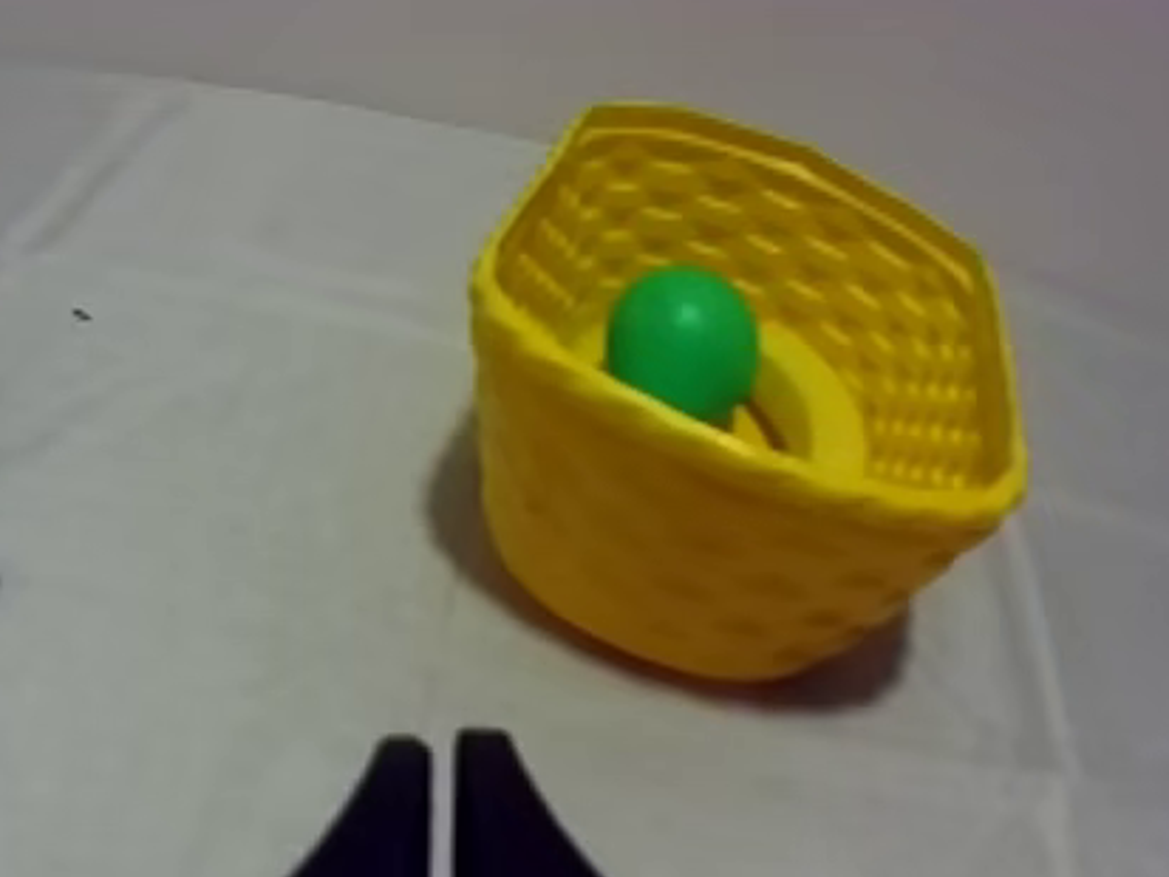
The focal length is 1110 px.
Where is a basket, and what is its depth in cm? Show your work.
Pixel: (694, 564)
Edges: (476, 266), (972, 545)
Span in pixels = √((972 - 476)² + (545 - 266)²) = 569 px
Actual span ≈ 16.2 cm
Depth = focal length × actual span / span in pixels = 1110 × 16.2 / 569 = 31.6 cm
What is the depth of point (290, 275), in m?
0.471
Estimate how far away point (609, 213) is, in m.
0.431
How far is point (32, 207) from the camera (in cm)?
47.8
